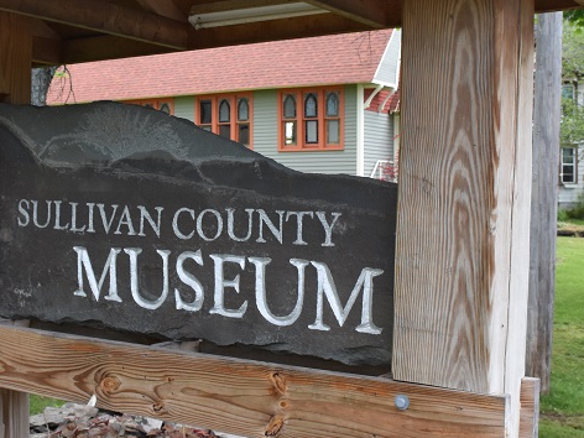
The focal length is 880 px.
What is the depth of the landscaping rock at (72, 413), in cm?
527.0
